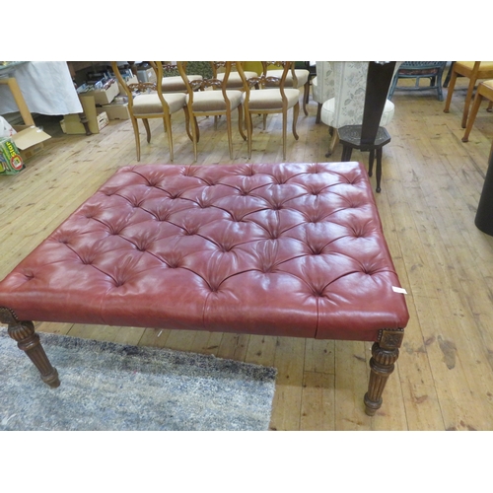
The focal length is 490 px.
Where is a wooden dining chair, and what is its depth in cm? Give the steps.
Position in the image: (371, 119)
Endpoints: (376, 190), (382, 62)
Size in the image = √((382 - 376)² + (190 - 62)²) = 128 px
Real size ≈ 73.6 cm
Depth = focal length · real size / size in the image = 490 · 73.6 / 128 = 281.8 cm
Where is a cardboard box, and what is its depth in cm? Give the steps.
Position in the image: (91, 116)
Endpoints: (63, 131), (103, 111)
Size in the image = √((103 - 63)² + (131 - 111)²) = 45 px
Real size ≈ 38.2 cm
Depth = focal length · real size / size in the image = 490 · 38.2 / 45 = 416.0 cm
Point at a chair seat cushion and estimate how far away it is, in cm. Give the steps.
Position in the image: (355, 117)
Endpoints: (320, 114), (392, 114)
Size in the image = 392 - 320 = 72 px
Real size ≈ 47.5 cm
Depth = focal length · real size / size in the image = 490 · 47.5 / 72 = 323.3 cm
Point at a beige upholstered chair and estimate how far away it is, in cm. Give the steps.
Position in the image: (152, 105)
Endpoints: (113, 61), (173, 159)
Size in the image = √((173 - 113)² + (159 - 61)²) = 115 px
Real size ≈ 81.4 cm
Depth = focal length · real size / size in the image = 490 · 81.4 / 115 = 346.8 cm
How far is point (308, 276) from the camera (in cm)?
180.6
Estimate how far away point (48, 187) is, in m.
3.366
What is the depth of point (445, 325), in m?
2.172
